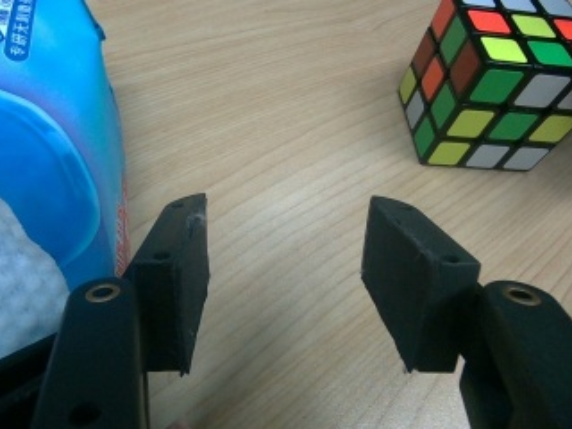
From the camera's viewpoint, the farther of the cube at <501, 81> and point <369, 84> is point <369, 84>.
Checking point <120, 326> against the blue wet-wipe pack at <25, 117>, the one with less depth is point <120, 326>.
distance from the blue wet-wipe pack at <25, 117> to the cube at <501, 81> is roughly 0.162 meters
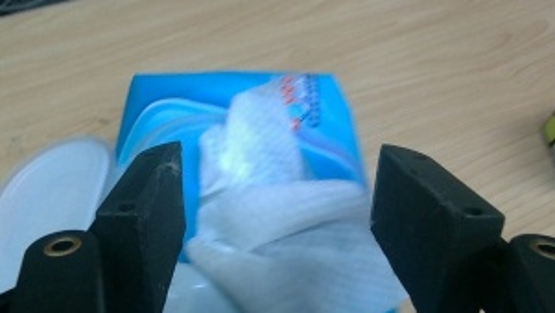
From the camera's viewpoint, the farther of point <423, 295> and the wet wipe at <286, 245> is the wet wipe at <286, 245>.
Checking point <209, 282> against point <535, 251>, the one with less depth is point <535, 251>.
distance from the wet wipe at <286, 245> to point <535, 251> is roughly 0.086 meters
